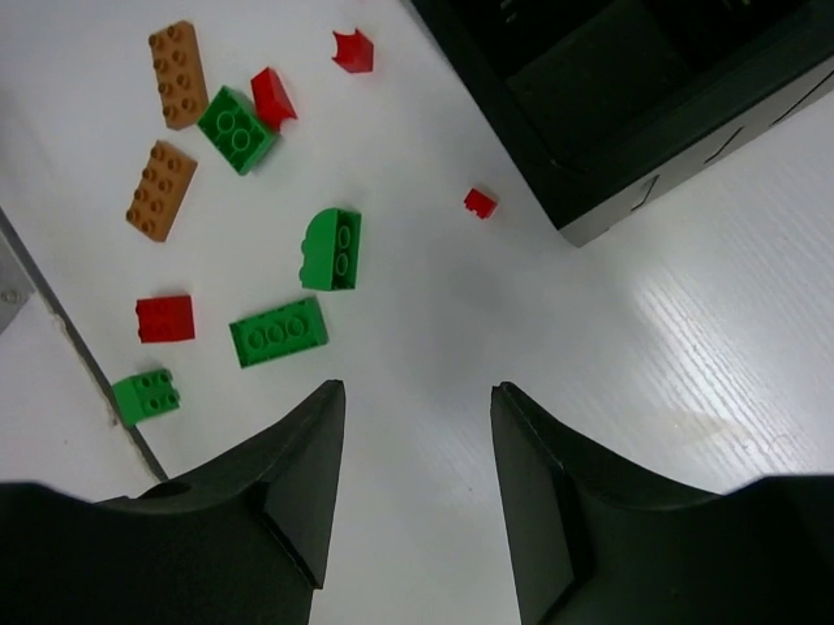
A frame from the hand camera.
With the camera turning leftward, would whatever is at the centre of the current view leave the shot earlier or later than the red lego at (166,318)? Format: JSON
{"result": "earlier"}
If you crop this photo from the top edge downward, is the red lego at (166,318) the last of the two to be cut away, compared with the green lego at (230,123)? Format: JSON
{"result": "yes"}
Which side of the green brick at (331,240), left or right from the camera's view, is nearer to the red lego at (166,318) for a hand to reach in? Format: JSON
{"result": "left"}
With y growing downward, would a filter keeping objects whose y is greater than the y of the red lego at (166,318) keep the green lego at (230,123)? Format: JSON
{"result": "no"}
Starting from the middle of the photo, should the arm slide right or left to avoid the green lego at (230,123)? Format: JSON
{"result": "right"}
